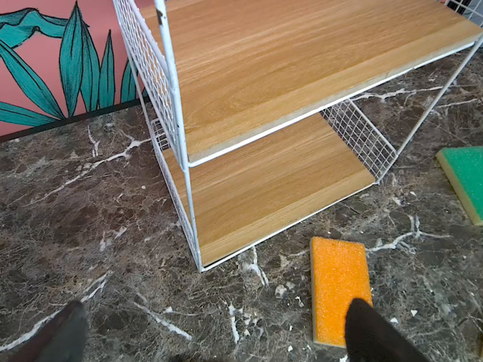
Suppose you stand behind the camera facing the same way. Which shoulder, left or right, is the orange sponge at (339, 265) closer to?
=> right
If arms enter from the left and right edges of the photo and the nearer arm always does the grasp, should the right arm take the orange sponge?
=> yes
